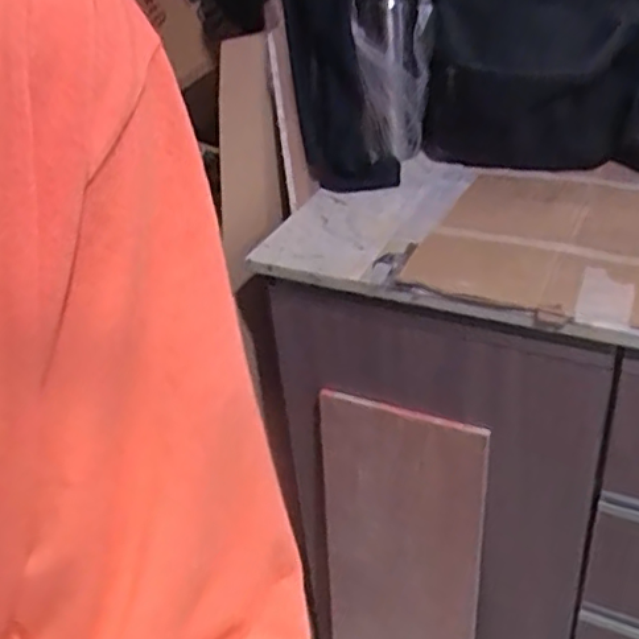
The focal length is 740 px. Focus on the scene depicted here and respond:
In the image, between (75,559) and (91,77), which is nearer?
(91,77)

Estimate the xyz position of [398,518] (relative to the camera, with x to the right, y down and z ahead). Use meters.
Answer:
(0.099, 0.250, 0.950)

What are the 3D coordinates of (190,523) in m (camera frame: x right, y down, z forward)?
(-0.040, 0.063, 0.234)

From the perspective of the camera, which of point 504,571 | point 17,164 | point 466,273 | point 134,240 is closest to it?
point 17,164

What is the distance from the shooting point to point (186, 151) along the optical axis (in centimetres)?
21.9

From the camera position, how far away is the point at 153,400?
227 mm

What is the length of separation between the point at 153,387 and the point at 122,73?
91 mm

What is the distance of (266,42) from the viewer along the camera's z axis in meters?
0.81

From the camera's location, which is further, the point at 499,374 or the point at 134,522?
the point at 499,374

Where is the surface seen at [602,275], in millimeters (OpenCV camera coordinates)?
(275, -43, 718)

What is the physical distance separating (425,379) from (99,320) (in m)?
0.65

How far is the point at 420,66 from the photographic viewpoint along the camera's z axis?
35.99 inches

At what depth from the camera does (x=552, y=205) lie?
2.736ft

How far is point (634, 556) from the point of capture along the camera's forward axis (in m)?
0.84

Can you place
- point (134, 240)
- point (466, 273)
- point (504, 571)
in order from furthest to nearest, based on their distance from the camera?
point (504, 571) → point (466, 273) → point (134, 240)

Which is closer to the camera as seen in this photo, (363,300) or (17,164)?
(17,164)

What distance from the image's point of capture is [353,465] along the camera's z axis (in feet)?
3.09

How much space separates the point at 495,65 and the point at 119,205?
76.5 cm

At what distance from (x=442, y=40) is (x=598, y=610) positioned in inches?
29.30

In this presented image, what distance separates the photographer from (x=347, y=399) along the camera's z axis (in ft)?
2.94

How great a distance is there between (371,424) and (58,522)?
2.285 ft

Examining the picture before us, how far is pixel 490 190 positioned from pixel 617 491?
37.3 centimetres

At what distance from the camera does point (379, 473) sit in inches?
36.66
